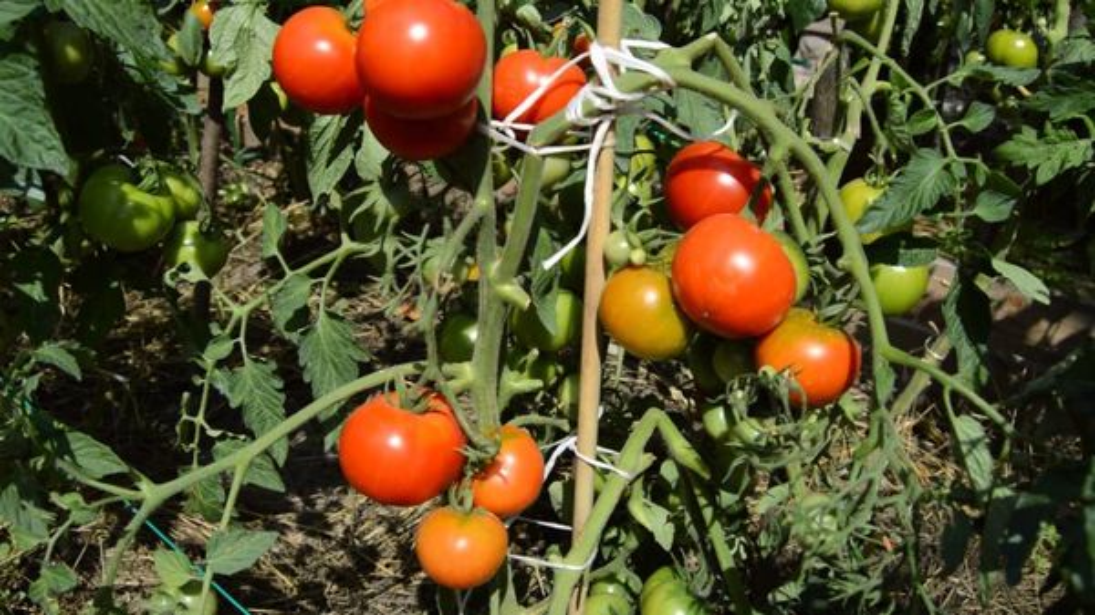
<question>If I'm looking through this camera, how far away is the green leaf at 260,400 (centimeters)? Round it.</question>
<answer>112 centimeters</answer>
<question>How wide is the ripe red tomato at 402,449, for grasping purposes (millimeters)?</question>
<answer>67 millimeters</answer>
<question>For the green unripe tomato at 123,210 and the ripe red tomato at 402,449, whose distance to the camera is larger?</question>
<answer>the green unripe tomato</answer>
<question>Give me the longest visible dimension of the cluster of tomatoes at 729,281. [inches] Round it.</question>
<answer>6 inches</answer>
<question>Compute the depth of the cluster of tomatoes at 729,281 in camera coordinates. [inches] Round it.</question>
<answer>34 inches</answer>
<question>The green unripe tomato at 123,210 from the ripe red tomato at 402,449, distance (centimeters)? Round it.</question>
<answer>34 centimeters</answer>
